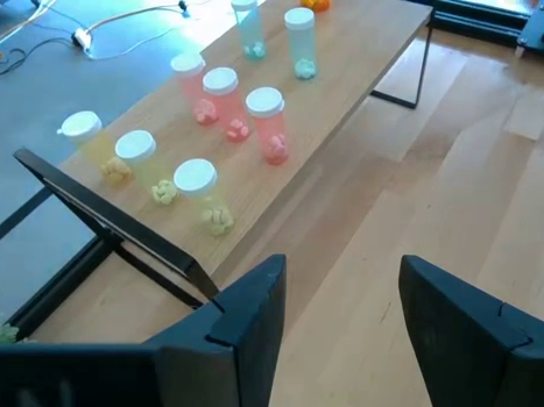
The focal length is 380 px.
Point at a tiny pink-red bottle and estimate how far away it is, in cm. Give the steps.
Position in the image: (219, 79)
Edges: (216, 68), (234, 141)
Apparent span = √((234 - 216)² + (141 - 68)²) = 75 px
True span ≈ 6.4 cm
Depth = focal length × true span / apparent span = 380 × 6.4 / 75 = 32.4 cm
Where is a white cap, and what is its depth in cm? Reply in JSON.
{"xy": [196, 176], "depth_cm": 25.4}
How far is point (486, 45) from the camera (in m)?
0.640
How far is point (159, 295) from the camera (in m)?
0.422
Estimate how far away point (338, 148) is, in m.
0.532
